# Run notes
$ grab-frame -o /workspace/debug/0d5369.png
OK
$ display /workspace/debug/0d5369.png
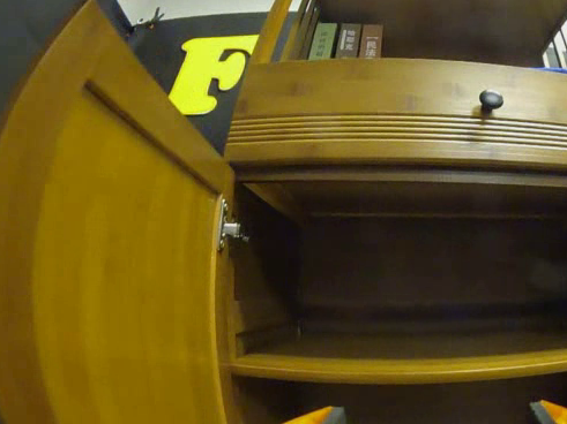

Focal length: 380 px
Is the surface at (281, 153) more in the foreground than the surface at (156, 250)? No.
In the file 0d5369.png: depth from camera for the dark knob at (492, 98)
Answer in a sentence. It's roughly 32.3cm from the lens.
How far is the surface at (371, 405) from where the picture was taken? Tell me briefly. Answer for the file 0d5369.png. Somewhere near 61.9cm.
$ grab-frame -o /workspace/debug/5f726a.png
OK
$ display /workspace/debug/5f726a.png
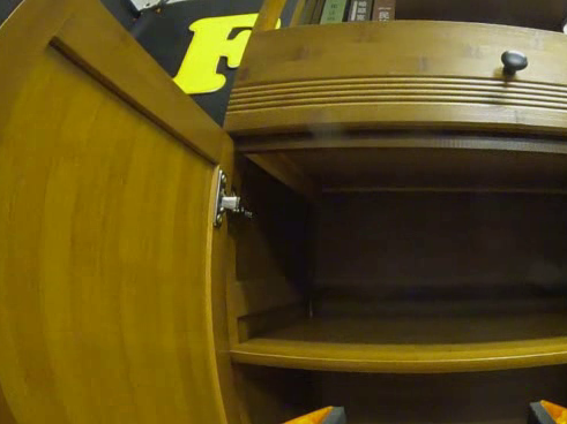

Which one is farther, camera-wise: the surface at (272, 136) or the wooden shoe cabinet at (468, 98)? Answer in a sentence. That's the surface at (272, 136).
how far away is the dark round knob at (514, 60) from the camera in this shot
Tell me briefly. About 27.3cm.
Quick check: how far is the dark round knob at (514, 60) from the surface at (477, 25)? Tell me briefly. Approximately 8.3cm.
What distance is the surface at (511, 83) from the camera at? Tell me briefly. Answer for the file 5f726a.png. About 28.7cm from the camera.
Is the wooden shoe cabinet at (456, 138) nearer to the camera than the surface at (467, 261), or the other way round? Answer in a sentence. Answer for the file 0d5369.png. The wooden shoe cabinet at (456, 138) is closer to the camera.
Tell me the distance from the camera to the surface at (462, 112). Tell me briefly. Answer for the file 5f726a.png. Estimated at 29.6cm.
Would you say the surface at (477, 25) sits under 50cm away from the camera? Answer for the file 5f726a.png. Yes.
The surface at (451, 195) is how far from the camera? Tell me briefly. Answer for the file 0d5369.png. Approximately 42.3cm.
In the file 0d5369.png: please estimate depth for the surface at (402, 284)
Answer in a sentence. The depth is 65.5cm.
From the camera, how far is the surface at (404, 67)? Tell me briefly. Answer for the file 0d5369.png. Estimated at 38.8cm.
